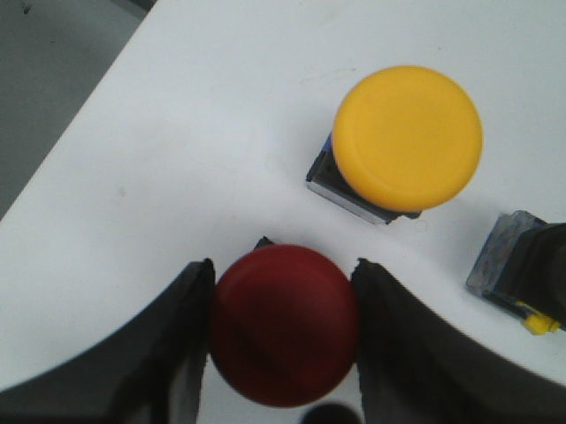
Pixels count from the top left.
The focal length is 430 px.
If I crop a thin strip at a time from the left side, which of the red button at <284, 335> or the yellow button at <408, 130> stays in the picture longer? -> the yellow button
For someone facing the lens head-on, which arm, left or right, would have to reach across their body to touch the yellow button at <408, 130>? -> right
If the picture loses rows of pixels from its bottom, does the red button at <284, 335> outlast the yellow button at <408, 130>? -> no
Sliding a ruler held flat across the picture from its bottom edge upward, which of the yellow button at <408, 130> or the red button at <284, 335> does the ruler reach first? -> the red button
